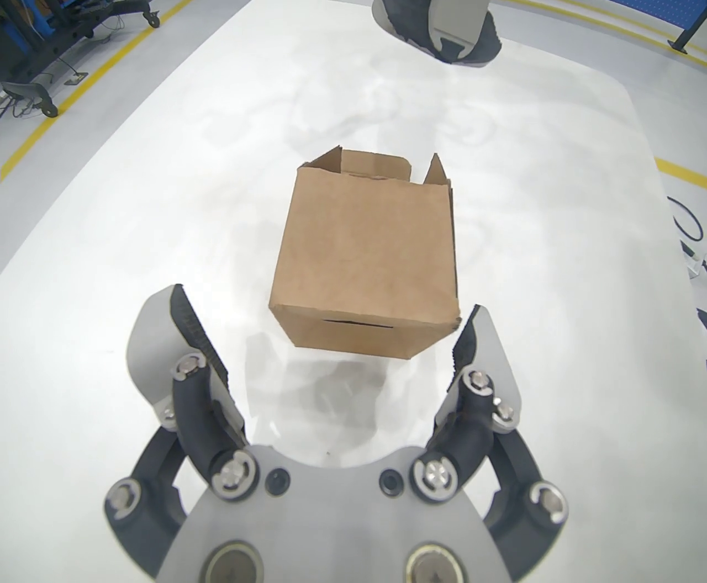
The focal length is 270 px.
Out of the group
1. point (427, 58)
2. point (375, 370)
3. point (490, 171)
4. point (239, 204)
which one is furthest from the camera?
point (427, 58)

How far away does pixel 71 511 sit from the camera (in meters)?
0.139

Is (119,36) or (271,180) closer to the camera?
(271,180)

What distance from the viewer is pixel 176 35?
5.045 feet

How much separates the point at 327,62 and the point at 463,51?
0.762ft

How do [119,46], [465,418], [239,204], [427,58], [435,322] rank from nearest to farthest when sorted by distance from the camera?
[465,418] → [435,322] → [239,204] → [427,58] → [119,46]

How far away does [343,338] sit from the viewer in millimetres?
147

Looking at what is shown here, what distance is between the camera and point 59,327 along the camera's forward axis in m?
0.183

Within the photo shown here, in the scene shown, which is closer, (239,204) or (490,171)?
(239,204)

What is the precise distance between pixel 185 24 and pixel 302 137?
2340 mm

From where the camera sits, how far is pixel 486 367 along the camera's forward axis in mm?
89

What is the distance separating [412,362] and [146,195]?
0.267 m

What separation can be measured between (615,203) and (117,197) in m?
0.483

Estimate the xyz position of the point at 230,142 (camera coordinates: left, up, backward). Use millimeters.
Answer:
(108, 154, -259)

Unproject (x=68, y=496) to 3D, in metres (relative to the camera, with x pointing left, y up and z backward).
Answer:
(0.164, -0.122, -0.142)

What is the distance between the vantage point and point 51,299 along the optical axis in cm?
19.1

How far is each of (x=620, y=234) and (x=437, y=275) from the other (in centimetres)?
25.9

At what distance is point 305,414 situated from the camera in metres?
0.167

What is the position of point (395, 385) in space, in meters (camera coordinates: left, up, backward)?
(-0.038, -0.059, -0.176)

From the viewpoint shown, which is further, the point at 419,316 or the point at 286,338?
the point at 286,338

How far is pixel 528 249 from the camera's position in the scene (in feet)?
0.730

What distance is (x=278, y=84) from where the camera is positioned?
29.8 cm

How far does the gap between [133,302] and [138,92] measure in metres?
1.778
